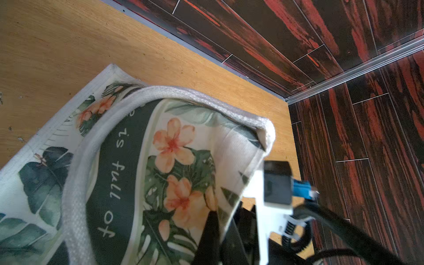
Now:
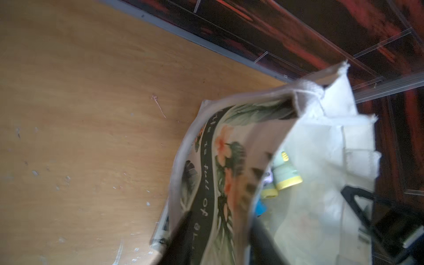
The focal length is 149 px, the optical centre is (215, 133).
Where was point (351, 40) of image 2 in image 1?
[290, 49]
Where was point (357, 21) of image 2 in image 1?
[292, 34]
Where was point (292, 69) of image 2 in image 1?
[251, 70]
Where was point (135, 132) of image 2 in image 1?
hidden
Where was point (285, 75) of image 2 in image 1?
[246, 75]
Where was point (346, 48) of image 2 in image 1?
[287, 56]
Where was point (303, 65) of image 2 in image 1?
[259, 67]
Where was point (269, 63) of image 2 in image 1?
[234, 64]
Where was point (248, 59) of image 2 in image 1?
[217, 59]
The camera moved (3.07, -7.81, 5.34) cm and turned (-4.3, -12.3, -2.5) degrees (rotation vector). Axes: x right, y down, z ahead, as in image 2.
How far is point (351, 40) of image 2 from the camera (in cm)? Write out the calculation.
Same point in image 1: (290, 49)
Lens distortion: small, but non-square pixels can throw off triangulation
Depth by eye ≈ 38.9 cm
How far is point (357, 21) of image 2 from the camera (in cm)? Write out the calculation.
Same point in image 1: (292, 34)
Lens distortion: small, but non-square pixels can throw off triangulation
Depth by eye ≈ 33.5 cm
